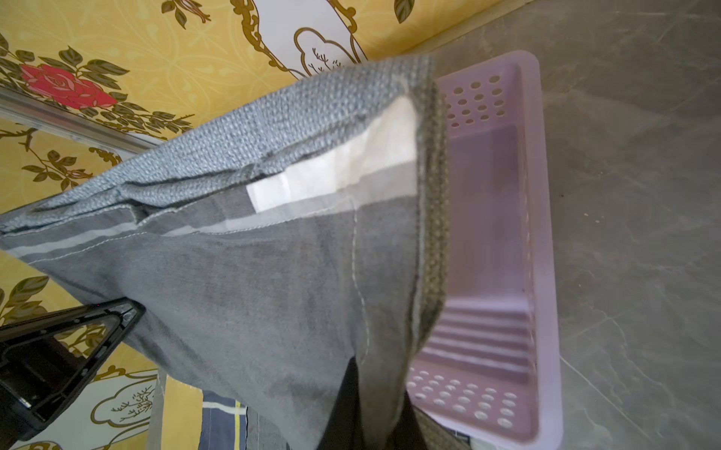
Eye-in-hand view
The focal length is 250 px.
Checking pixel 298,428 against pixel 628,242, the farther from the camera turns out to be pixel 628,242.
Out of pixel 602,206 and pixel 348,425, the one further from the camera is pixel 602,206.
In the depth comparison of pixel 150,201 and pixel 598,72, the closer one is pixel 150,201.
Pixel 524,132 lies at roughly 19 cm from the camera.
